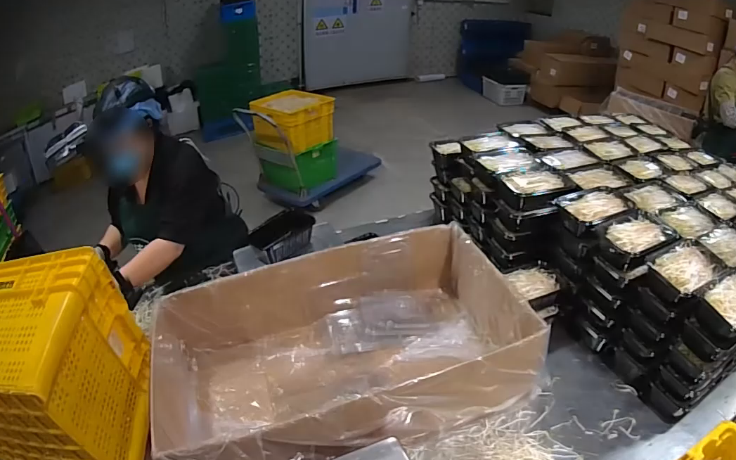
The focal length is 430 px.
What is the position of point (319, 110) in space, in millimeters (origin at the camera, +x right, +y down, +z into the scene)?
(-351, -783, 2803)

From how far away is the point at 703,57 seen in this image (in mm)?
3081

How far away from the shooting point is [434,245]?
1.039 meters

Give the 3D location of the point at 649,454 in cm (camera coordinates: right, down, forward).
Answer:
(53.6, 45.3, 64.0)

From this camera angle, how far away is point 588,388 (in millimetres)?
821

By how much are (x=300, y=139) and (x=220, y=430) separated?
2.206m

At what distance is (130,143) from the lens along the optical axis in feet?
3.429

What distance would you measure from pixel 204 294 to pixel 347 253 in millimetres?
350

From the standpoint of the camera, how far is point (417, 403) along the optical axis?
68.1 cm

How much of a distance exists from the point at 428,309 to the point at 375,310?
0.137 meters

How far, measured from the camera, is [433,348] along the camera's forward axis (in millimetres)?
948

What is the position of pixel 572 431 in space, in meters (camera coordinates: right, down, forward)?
(0.392, 0.407, 0.725)

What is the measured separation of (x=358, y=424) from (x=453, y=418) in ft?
0.653

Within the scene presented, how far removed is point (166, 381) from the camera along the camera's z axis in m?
0.766

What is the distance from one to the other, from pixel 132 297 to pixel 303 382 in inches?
20.57

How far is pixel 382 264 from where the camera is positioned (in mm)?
1016

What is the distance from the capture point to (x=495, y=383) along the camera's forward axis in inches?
29.01
